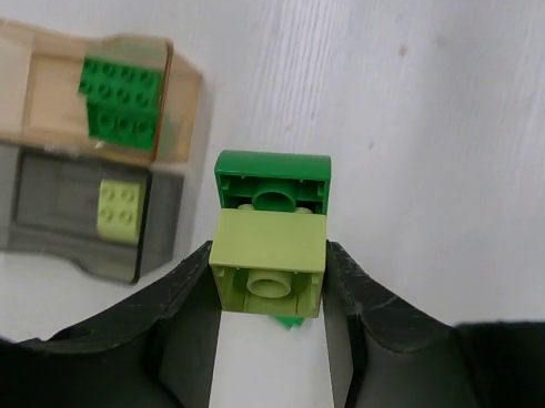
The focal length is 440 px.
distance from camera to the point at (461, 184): 305 mm
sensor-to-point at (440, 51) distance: 303 mm
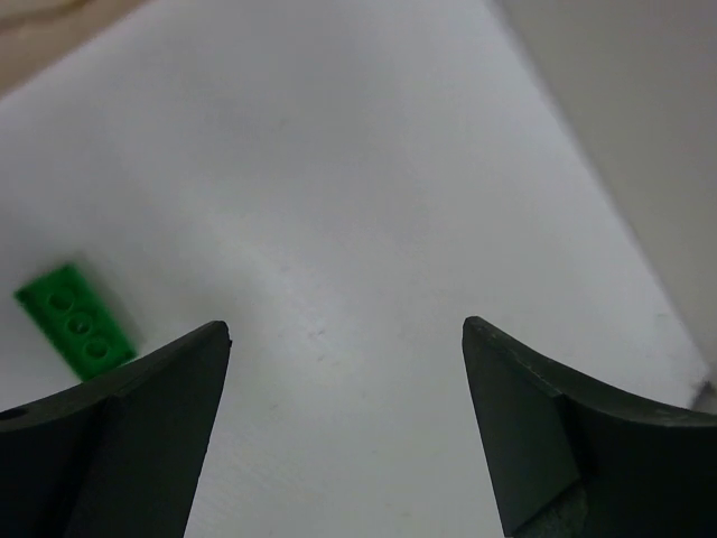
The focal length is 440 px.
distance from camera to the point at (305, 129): 308 mm
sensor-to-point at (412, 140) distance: 343 mm
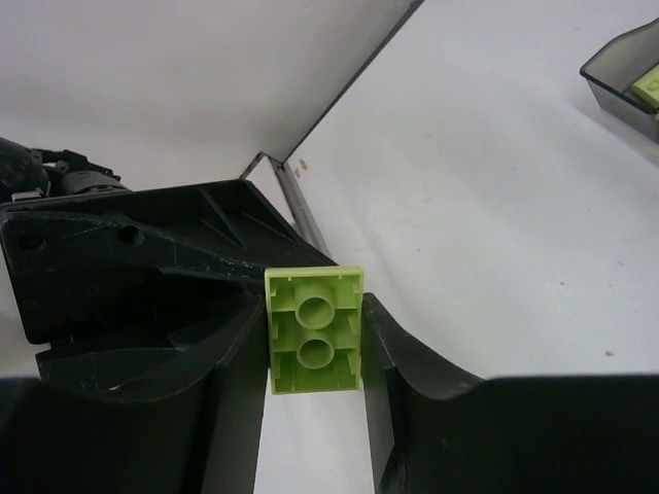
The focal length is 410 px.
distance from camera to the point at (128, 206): 169 mm
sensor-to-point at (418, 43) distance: 593 mm
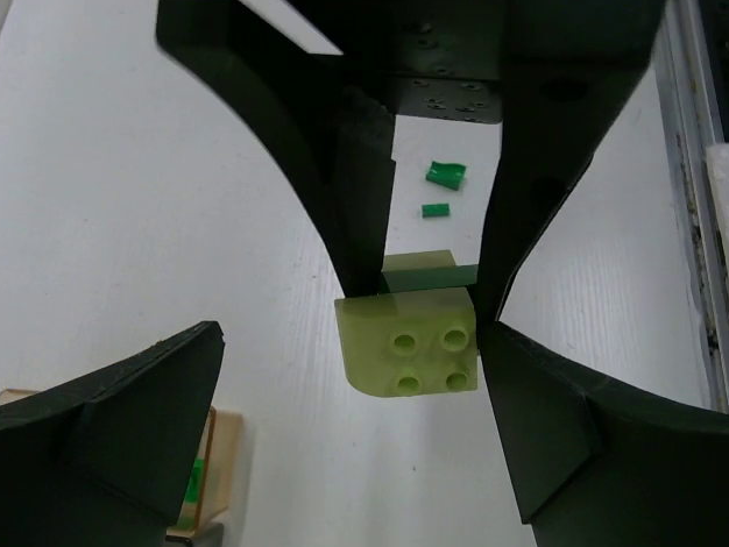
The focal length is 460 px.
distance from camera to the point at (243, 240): 409 mm
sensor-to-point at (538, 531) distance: 98 mm
